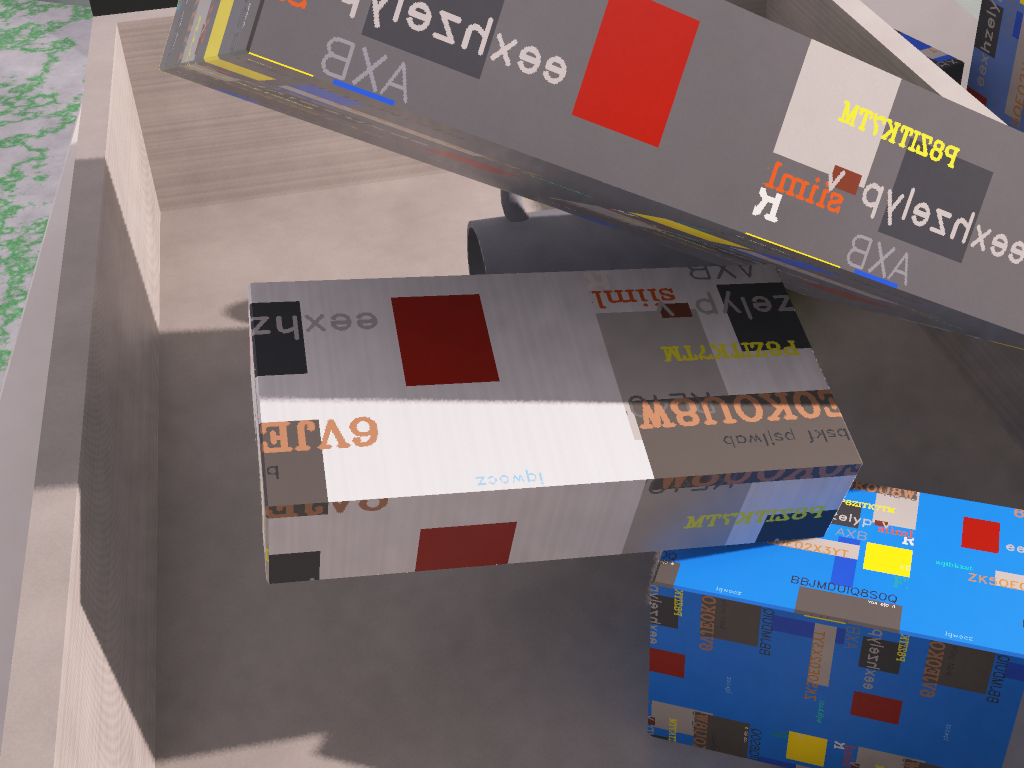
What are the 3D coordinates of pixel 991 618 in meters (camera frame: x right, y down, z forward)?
(0.145, 0.071, 0.401)

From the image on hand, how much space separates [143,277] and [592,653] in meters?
0.307

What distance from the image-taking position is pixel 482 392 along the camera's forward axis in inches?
15.85

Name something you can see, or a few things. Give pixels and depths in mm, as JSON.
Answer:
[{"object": "box", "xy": [536, 418], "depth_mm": 398}]

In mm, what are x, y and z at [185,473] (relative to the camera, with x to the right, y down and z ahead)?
(-146, 40, 592)

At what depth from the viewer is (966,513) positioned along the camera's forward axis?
0.438 m

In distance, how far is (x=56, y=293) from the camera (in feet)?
2.378

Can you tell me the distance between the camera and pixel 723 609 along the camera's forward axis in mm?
416

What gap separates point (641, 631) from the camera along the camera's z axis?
50.5 cm

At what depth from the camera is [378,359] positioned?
0.406 meters

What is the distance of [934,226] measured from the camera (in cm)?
38.5

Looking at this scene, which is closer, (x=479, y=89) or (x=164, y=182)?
(x=479, y=89)

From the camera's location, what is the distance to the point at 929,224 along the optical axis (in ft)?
1.262

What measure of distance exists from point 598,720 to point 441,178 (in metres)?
0.421

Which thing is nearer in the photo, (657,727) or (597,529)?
(597,529)

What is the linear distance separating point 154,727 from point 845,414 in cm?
32.8

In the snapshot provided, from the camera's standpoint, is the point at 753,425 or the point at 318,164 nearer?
the point at 753,425

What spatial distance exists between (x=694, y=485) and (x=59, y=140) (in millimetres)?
2943
